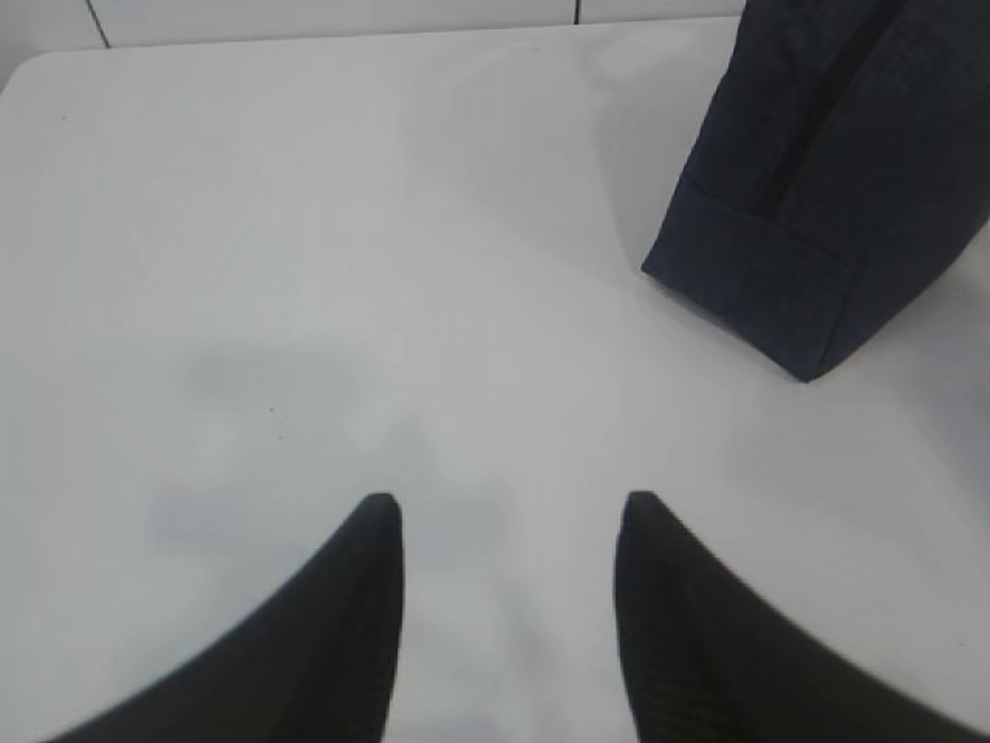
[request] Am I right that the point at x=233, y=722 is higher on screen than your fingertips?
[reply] No.
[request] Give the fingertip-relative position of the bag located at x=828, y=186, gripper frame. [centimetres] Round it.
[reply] Right: 16 centimetres / up: 1 centimetre / forward: 27 centimetres.
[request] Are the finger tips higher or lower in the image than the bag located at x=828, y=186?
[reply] In the image, the finger tips appear lower than the bag located at x=828, y=186.
